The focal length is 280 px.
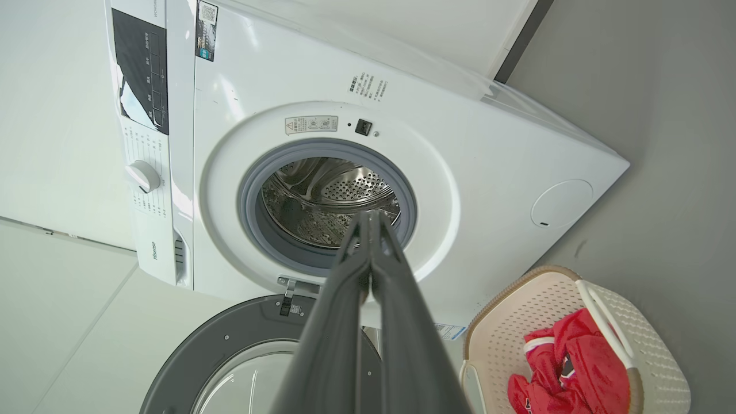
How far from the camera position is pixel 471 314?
728 millimetres

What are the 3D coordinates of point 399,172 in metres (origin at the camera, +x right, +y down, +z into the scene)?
(0.061, -0.057, 0.498)

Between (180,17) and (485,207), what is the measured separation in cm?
53.6

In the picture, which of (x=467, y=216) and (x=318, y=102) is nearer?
(x=318, y=102)

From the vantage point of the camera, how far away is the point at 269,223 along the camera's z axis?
2.008ft

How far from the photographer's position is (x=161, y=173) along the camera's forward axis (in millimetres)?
482

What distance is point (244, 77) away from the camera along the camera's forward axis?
1.252ft

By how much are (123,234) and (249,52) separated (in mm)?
1342

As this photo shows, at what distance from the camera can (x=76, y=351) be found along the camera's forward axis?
0.949 m

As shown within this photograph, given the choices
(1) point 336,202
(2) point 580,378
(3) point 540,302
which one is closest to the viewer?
(2) point 580,378

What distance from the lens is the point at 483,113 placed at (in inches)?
16.23

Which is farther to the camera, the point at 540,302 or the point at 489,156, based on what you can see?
the point at 540,302

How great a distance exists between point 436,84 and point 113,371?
1.344 metres

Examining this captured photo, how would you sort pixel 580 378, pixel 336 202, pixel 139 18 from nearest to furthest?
1. pixel 139 18
2. pixel 580 378
3. pixel 336 202

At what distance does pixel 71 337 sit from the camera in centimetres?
97.1

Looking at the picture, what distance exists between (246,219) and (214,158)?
0.137 metres

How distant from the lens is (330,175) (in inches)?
35.59

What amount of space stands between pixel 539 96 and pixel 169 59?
85.0 centimetres

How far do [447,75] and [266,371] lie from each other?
662 millimetres

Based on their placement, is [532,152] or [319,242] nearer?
[532,152]

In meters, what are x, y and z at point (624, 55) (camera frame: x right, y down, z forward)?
(0.534, -0.308, 0.556)

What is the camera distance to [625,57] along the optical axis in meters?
0.553

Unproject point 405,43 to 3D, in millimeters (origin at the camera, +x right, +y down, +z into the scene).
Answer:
(120, -484, 844)
